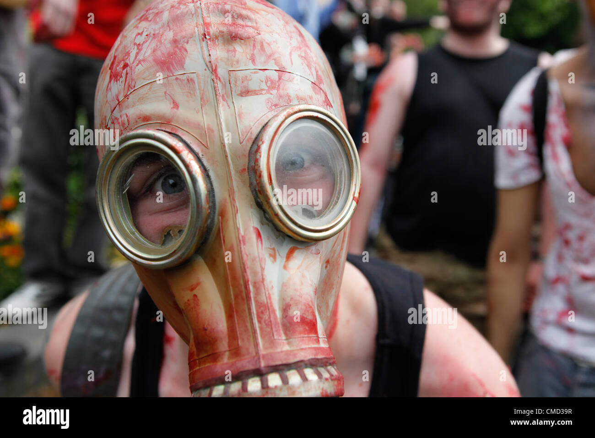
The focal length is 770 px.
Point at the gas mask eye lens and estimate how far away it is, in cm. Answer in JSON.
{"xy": [154, 198], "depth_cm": 45.3}
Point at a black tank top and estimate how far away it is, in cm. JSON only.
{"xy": [390, 335], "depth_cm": 50.9}
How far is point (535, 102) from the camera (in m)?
0.614
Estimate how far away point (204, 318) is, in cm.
43.2
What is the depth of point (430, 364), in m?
0.513
